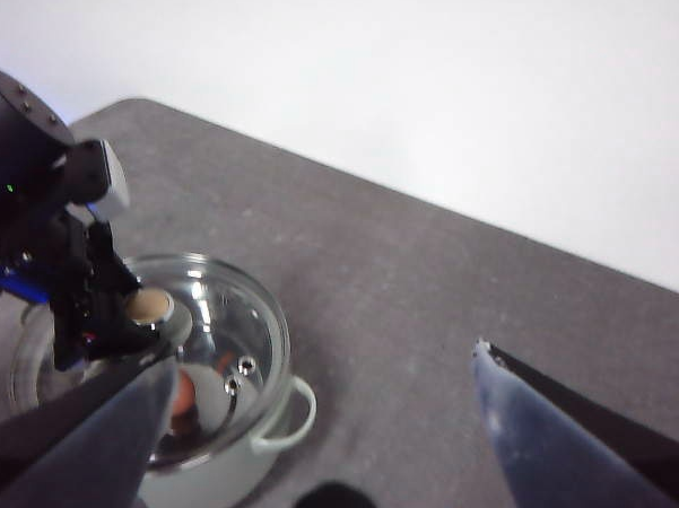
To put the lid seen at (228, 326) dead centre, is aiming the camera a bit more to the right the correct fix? no
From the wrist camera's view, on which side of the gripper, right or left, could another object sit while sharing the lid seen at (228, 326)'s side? left
